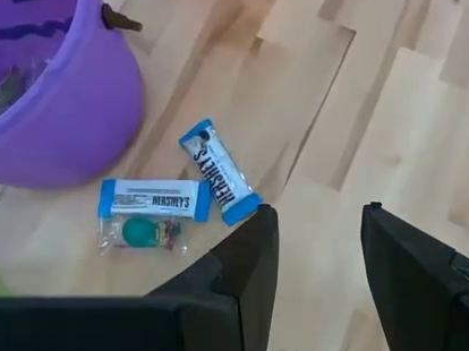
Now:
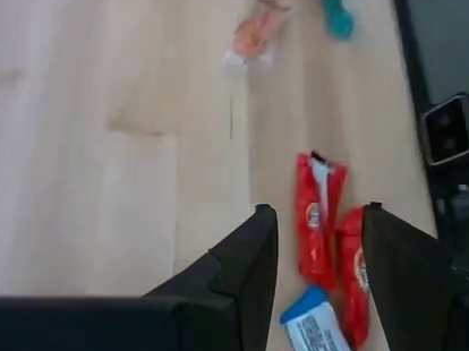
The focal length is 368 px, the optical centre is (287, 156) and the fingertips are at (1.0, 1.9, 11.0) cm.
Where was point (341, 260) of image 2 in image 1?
out of view
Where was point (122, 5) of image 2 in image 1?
out of view
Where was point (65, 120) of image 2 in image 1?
[421, 204]
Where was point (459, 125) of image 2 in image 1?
out of view
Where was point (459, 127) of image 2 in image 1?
out of view
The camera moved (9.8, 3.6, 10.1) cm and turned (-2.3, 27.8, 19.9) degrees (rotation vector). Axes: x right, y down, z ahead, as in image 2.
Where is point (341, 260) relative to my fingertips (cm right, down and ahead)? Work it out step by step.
Match in image 1: out of view, so can't triangulate
Depth by eye ≈ 23.5 cm
Right of the camera = (x − centre x) × depth / focal length = (341 − 287) × 23.5 / 368 = 3.4 cm
Down from the camera = (y − centre y) × depth / focal length = (260 − 156) × 23.5 / 368 = 6.6 cm
From the fingertips = (right, down, depth) − fingertips = (3.4, 6.6, 23.5) − (1.0, 1.9, 11.0) = (2.4, 4.7, 12.5) cm
If I closed now, would that point be between the fingertips? no
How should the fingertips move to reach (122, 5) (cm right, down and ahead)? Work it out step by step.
Match in image 1: out of view, so can't triangulate
Depth by eye ≈ 25.8 cm
Right of the camera ≈ -11.7 cm
Down from the camera ≈ -10.7 cm
From the fingertips = (right, down, depth) − fingertips = (-11.7, -10.7, 25.8) − (1.0, 1.9, 11.0) = (-12.7, -12.6, 14.8) cm
If I closed now, would that point be between the fingertips? no
